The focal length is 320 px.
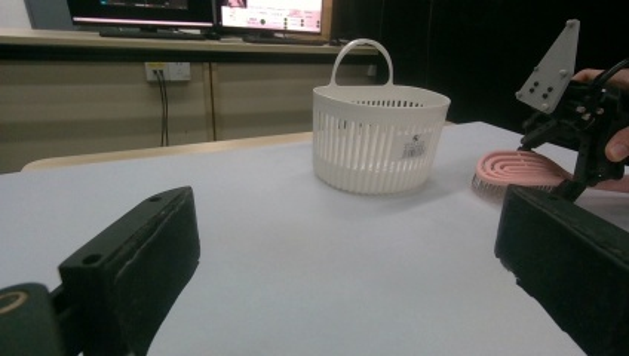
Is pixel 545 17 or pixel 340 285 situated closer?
pixel 340 285

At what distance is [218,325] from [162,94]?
53.59 inches

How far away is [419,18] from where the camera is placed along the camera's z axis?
1282 millimetres

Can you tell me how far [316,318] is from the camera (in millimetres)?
206

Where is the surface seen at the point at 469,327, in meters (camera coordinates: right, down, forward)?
(0.100, 0.096, 0.207)

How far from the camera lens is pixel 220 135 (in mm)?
1574

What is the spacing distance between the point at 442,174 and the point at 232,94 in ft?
4.220

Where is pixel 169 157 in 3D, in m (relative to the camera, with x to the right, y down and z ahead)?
(-0.191, -0.027, 0.423)

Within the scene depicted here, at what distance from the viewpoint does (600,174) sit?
310 mm

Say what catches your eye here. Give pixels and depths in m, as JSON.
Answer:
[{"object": "brush", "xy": [511, 169], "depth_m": 0.373}, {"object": "basket", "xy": [371, 140], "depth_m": 0.329}]

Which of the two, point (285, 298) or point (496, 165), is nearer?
point (285, 298)

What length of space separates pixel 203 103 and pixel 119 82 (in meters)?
0.330

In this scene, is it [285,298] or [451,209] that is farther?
[451,209]

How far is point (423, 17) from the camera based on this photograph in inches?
49.52

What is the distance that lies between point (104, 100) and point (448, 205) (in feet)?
4.513

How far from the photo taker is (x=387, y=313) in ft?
0.698

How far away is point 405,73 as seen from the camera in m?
1.396

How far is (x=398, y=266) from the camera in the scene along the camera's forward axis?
25.6 centimetres
